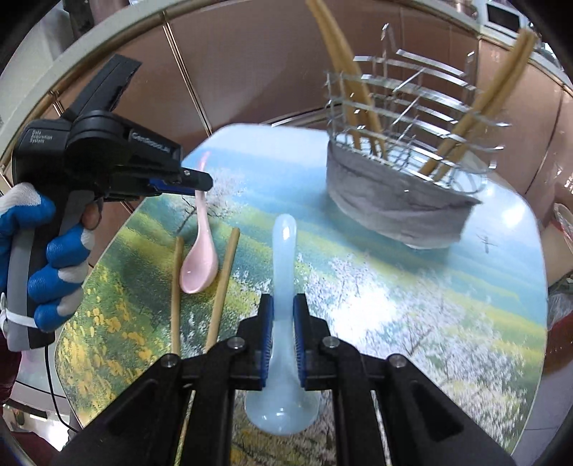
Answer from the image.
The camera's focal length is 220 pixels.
[request] Camera-to-spot at (390, 179) range? Use mm. Tell me briefly.
[reply] Looks like 141 millimeters.
[request] Could you check if the spot at (184, 138) is closer to the camera than 160 millimeters? Yes or no?
[reply] No
[request] Is the spot at (295, 71) or is the spot at (259, 381) the farther one from the camera? Tell me briefly.
[reply] It's the spot at (295, 71).
